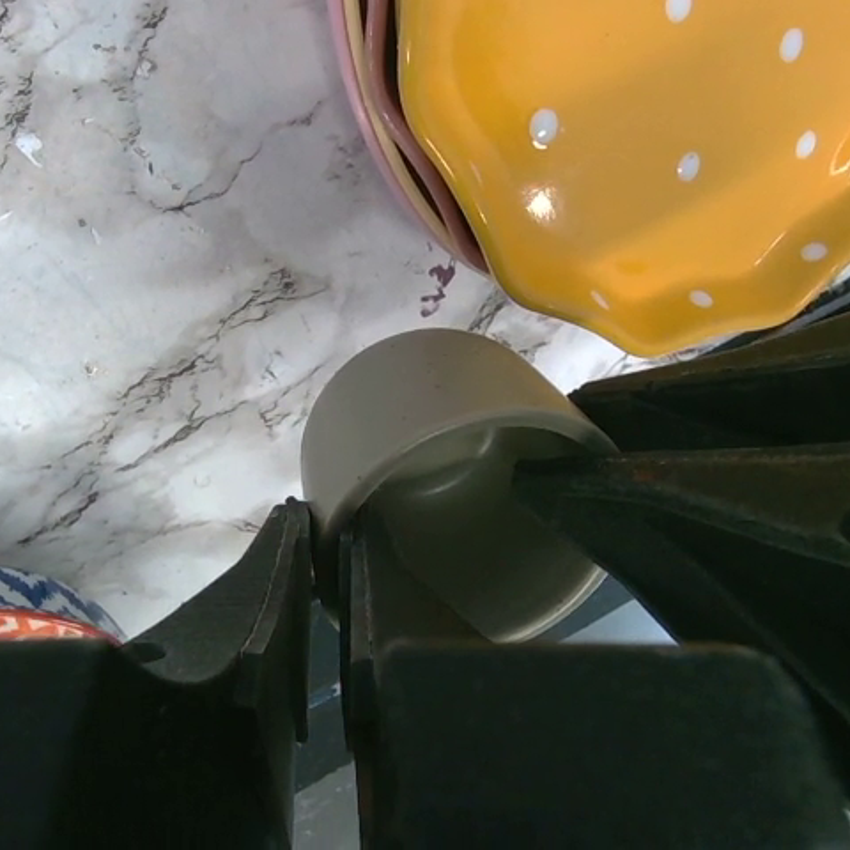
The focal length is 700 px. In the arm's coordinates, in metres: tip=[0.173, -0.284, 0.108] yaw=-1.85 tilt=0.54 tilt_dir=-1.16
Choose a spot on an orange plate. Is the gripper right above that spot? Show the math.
Orange plate: at (666, 169)
Going straight down, the gripper lands at: (218, 355)
Gap right in the picture ≈ 0.116 m
Gap up in the picture ≈ 0.058 m
Picture right, in the arm's axes = (cos(yaw), sin(yaw)) = (cos(-1.85), sin(-1.85)) = (-0.276, -0.961)
Picture up, in the arm's axes = (-sin(yaw), cos(yaw)) = (0.961, -0.276)
Move = gap right × picture right + gap up × picture up = 0.116 × (-0.276, -0.961) + 0.058 × (0.961, -0.276) = (0.024, -0.127) m
Target = tip + move = (0.173, -0.284) + (0.024, -0.127) = (0.197, -0.411) m
Length of the move = √(0.024² + (-0.127)²) = 0.129 m
Lined up (within 0.02 m)? 0.129 ≥ 0.02, so no
